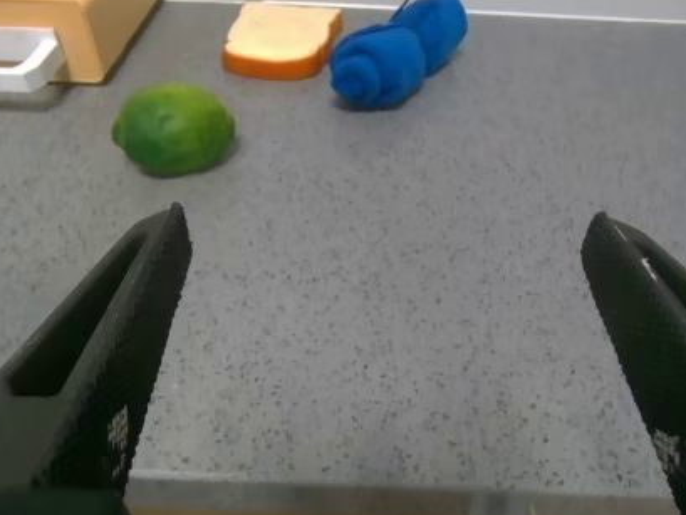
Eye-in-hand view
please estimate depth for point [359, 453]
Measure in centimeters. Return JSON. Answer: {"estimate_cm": 26.6}
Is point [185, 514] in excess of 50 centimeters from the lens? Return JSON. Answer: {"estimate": false}
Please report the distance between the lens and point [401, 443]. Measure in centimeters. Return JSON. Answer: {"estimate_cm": 27.0}
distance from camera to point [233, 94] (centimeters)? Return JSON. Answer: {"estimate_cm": 49.8}
